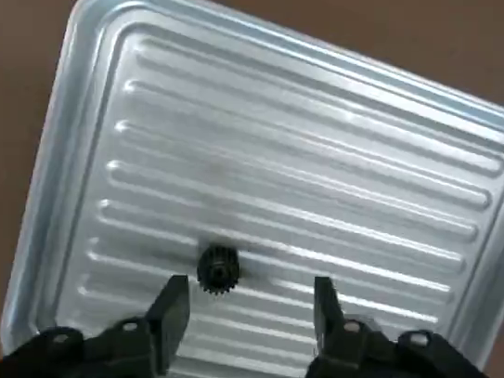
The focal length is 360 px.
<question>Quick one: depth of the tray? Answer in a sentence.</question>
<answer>In this image, the depth of the tray is roughly 176 mm.</answer>
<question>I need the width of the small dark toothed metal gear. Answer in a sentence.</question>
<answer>The small dark toothed metal gear has a width of 22 mm.</answer>
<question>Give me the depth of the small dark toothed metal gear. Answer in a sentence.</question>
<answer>Relative to the camera, the small dark toothed metal gear sits at a depth of 176 mm.</answer>
